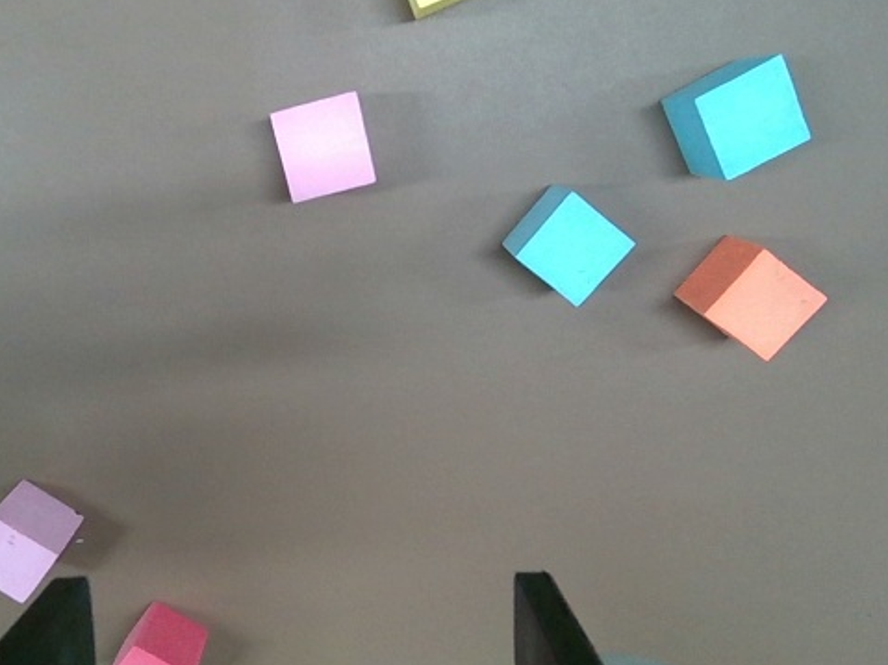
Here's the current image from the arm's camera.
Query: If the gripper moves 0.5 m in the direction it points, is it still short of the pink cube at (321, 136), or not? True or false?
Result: false
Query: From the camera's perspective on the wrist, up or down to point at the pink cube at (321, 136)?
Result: up
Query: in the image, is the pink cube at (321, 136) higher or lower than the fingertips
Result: higher
